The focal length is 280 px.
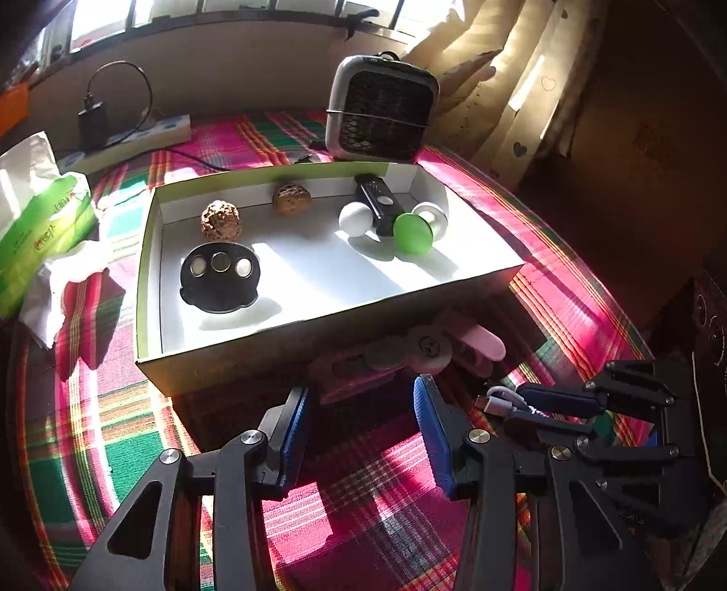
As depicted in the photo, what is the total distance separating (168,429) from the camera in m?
0.098

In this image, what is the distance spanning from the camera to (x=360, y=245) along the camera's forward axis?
0.206 metres

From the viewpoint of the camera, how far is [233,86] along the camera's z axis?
1.264 feet

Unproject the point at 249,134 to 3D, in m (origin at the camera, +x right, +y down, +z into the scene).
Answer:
(-0.158, -0.226, 0.327)

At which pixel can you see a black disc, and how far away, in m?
(220, 277), 0.138 m

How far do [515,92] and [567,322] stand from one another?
0.714m

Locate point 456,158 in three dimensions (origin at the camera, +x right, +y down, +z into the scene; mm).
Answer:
(163, -243, 443)

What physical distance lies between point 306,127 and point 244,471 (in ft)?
1.479

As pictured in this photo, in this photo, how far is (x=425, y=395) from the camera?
0.099m

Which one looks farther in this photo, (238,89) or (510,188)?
(510,188)

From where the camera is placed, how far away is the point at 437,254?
0.731 ft

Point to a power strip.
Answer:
(129, 139)

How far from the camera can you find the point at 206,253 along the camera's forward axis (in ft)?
0.454

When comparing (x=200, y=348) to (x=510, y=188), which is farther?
(x=510, y=188)

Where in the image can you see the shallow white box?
[474, 282]

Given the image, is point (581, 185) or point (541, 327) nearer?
point (541, 327)

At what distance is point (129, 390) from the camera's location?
10.1 centimetres

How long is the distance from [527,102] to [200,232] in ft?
3.041

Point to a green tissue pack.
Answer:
(37, 226)

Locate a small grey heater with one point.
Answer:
[382,116]

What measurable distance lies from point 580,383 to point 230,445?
24.1 centimetres

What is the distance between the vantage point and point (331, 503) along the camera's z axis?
0.097 metres

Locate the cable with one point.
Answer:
(498, 406)
